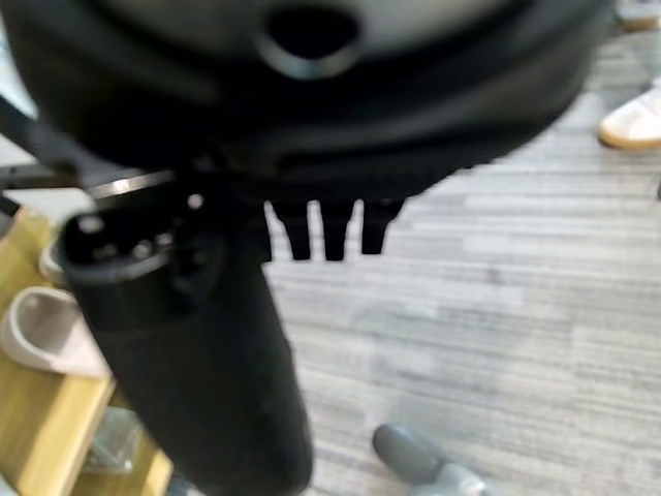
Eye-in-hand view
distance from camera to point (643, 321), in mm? That's 500 mm.
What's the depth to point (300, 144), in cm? 5.7 cm or so.
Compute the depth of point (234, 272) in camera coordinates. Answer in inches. I'd say 3.2 in.
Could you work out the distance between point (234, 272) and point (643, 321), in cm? ~69.0 cm
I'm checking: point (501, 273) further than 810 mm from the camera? no
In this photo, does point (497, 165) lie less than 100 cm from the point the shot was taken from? yes
